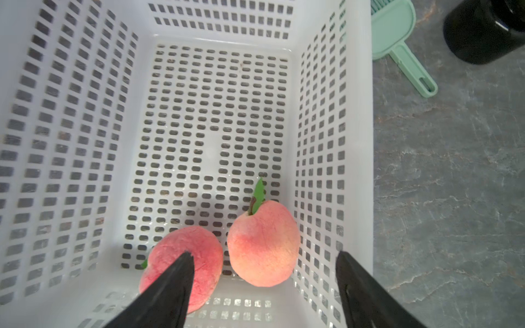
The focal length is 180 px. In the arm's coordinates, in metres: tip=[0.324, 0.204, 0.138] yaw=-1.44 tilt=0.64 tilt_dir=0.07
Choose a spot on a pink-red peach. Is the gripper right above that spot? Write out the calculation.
Pink-red peach: pixel (263, 235)
Spot straight below the gripper: (261, 238)
Error right in the picture ≈ 0.001 m
Error up in the picture ≈ 0.003 m
Picture right, in the arm's axes = (cos(yaw), sin(yaw)) = (cos(-1.44), sin(-1.44)) = (0.130, -0.991)
Picture up, in the arm's axes = (-sin(yaw), cos(yaw)) = (0.991, 0.130)
Move = error right × picture right + error up × picture up = 0.001 × (0.130, -0.991) + 0.003 × (0.991, 0.130) = (0.003, -0.001) m
New position = tip + move = (0.324, 0.204) + (0.003, -0.001) = (0.327, 0.203) m
Distance to move = √(0.003² + (-0.001)²) = 0.003 m
Lined up (within 0.02 m)? 0.003 < 0.02, so yes
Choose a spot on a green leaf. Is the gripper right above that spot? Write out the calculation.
Green leaf: pixel (257, 198)
Spot straight below the gripper: (261, 238)
Error right in the picture ≈ -0.003 m
Error up in the picture ≈ 0.030 m
Picture right, in the arm's axes = (cos(yaw), sin(yaw)) = (cos(-1.44), sin(-1.44)) = (0.130, -0.991)
Picture up, in the arm's axes = (-sin(yaw), cos(yaw)) = (0.991, 0.130)
Move = error right × picture right + error up × picture up = -0.003 × (0.130, -0.991) + 0.030 × (0.991, 0.130) = (0.029, 0.007) m
New position = tip + move = (0.324, 0.204) + (0.029, 0.007) = (0.353, 0.211) m
Distance to move = √(0.029² + 0.007²) = 0.030 m
Lined up (within 0.02 m)? 0.030 ≥ 0.02, so no
